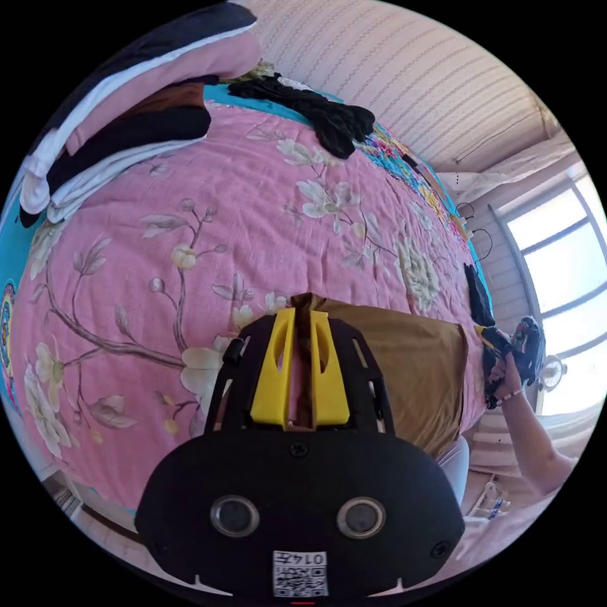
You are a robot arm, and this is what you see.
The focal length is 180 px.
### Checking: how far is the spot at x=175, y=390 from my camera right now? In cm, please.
12.1 cm

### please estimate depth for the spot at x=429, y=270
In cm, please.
37.6 cm

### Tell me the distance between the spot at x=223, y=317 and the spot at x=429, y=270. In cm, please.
45.5 cm

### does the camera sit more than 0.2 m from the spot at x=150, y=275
no

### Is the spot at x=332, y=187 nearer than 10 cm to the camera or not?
no

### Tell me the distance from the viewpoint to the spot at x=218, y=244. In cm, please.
16.6 cm

